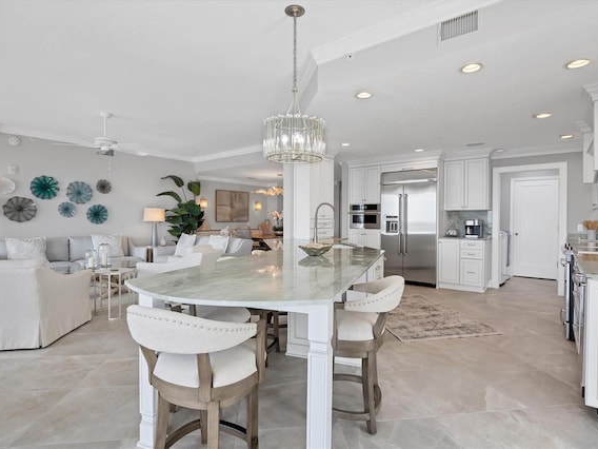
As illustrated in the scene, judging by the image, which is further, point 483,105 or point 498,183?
point 498,183

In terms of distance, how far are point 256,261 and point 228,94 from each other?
2191mm

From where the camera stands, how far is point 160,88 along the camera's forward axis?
11.8 ft

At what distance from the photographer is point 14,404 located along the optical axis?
7.16 ft

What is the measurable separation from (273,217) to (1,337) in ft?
29.3

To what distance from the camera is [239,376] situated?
1.39m

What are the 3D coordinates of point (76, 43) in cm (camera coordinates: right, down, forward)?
(-180, -146, 270)

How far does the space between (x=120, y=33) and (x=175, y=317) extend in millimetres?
2372

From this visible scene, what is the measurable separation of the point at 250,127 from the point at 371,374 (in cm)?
422

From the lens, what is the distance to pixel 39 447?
1.77 metres

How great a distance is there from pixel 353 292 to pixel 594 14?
7.23ft

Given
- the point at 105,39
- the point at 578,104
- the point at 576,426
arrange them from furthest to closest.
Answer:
the point at 578,104
the point at 105,39
the point at 576,426

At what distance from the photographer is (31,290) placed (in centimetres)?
301

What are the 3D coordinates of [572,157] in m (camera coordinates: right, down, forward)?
(4.22, -1.03, 4.90)

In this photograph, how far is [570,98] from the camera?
2.92 metres

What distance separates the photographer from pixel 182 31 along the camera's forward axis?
2465 mm

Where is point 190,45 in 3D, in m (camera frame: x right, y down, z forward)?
(-0.88, -1.44, 2.67)

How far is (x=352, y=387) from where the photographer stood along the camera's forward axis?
2359 mm

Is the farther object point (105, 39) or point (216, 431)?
point (105, 39)

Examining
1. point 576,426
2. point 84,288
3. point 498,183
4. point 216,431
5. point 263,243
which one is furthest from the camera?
point 263,243

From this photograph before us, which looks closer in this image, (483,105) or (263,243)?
(483,105)

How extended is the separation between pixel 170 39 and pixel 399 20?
1.74 metres

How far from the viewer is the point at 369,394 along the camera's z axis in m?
1.80
